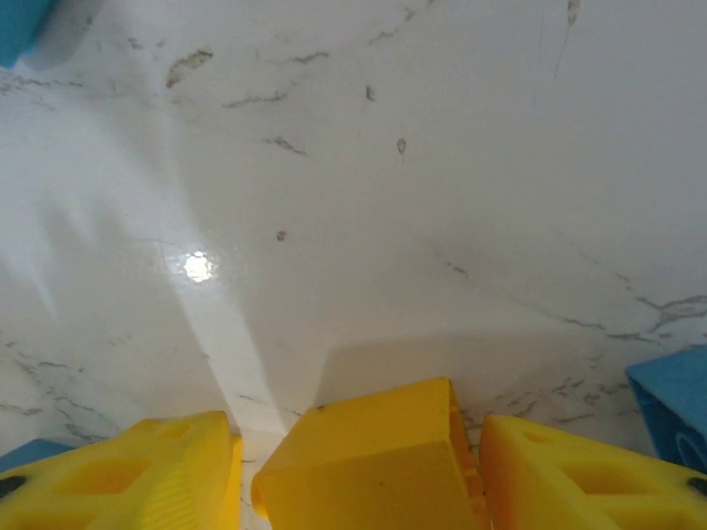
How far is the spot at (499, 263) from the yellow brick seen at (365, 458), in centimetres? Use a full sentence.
A string stretched from the spot at (499, 263) to the yellow brick seen at (365, 458) would measure 5.2 centimetres.

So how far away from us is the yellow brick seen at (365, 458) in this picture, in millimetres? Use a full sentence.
Measured from the camera, the yellow brick seen at (365, 458) is 78 millimetres away.

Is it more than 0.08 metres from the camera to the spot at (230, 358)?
yep

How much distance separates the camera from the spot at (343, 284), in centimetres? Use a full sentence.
In camera coordinates, the spot at (343, 284) has a depth of 10.8 centimetres.

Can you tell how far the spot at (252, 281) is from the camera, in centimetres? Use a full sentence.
The range from the camera to the spot at (252, 281) is 11.3 centimetres.

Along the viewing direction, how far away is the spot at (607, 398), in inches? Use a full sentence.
The z-distance from the camera to the spot at (607, 398) is 3.8 inches.

